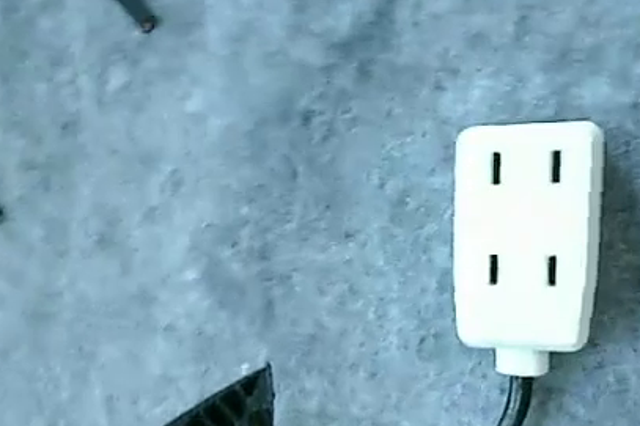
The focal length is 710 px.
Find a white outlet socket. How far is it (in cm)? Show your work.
Position in the image: (529, 236)
Endpoints: (528, 123), (528, 349)
Size in pixels = 349 - 123 = 226 px
Physical size ≈ 4.5 cm
Distance = focal length × physical size / size in pixels = 710 × 4.5 / 226 = 14.1 cm
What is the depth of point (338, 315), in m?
0.186
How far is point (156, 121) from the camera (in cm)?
19.8
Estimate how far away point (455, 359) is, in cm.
17.8
